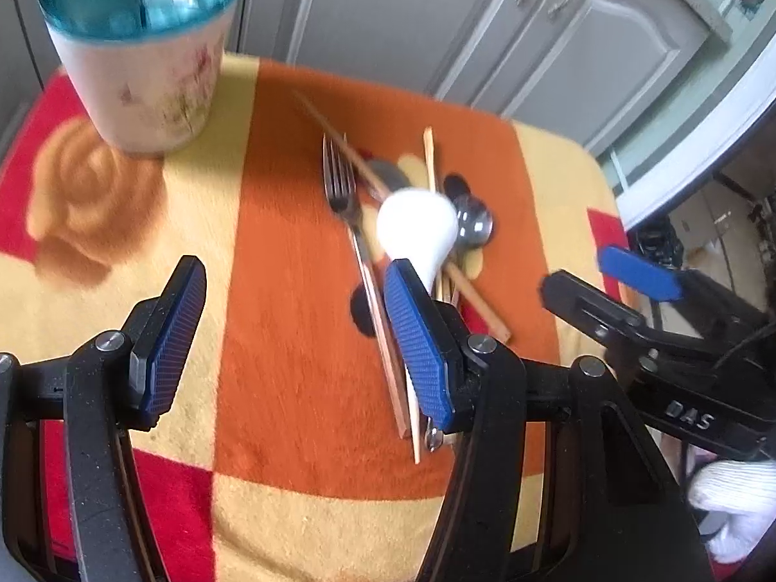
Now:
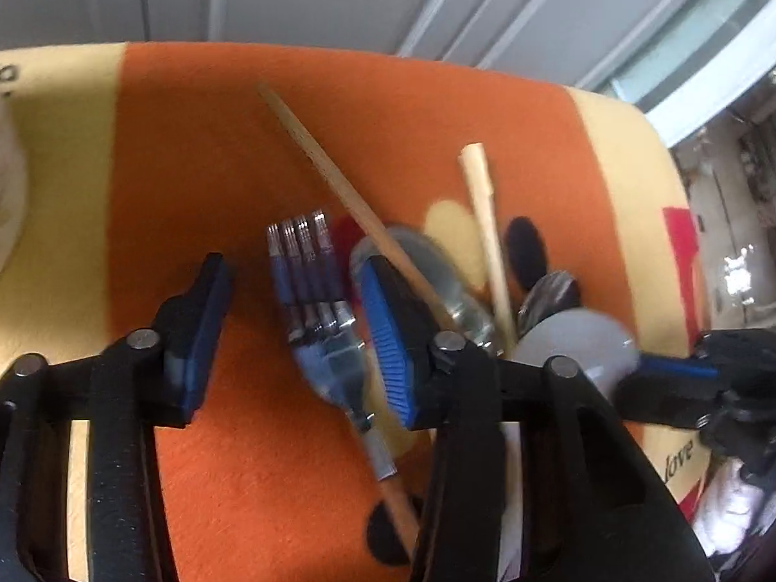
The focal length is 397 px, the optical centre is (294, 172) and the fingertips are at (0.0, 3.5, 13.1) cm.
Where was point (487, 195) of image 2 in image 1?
[434, 155]
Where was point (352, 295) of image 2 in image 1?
[355, 182]
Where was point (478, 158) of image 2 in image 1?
[429, 135]
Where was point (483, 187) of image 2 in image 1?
[432, 151]
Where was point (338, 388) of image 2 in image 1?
[344, 215]
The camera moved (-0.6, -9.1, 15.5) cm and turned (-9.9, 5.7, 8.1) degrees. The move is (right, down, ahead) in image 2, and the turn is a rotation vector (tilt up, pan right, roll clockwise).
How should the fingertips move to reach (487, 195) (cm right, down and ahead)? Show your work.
Match in image 1: (434, 155)
Lens distortion: noticeable, but triangulation still works here
Without the rotation = (434, 155) rotated by (9.9, -5.7, -8.1) degrees = (385, 70)
Parallax in y = 70 - 195 = -125 px
Pixels from centre = 70 - 172 = -102 px
Depth = (focal length · move down - pixels from centre · move ahead) / parallax = (397 · (-9.1) - (-102) · 15.5) / (-125) = (-3612.7 - (-1581)) / (-125) = -2031.7 / (-125) = 16.3 cm
Right of the camera ≈ 8.8 cm
Down from the camera ≈ 1.0 cm
Offset = (right, down, depth) - fingertips = (8.8, 1.0, 16.3) - (0.0, 3.5, 13.1) = (8.8, -2.5, 3.2) cm
Is that point where the fingertips would close? no
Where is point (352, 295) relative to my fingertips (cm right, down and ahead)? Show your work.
Match in image 1: (355, 182)
Lens distortion: small
Without the rotation = (355, 182) rotated by (9.9, -5.7, -8.1) degrees = (312, 107)
Parallax in y = 107 - 295 = -188 px
Pixels from centre = 107 - 172 = -65 px
Depth = (focal length · move down - pixels from centre · move ahead) / parallax = (397 · (-9.1) - (-65) · 15.5) / (-188) = (-3612.7 - (-1007.5)) / (-188) = -2605.2 / (-188) = 13.9 cm
Right of the camera ≈ 2.1 cm
Down from the camera ≈ 4.4 cm
Offset = (right, down, depth) - fingertips = (2.1, 4.4, 13.9) - (0.0, 3.5, 13.1) = (2.1, 0.9, 0.8) cm
Is that point where the fingertips would close? maybe
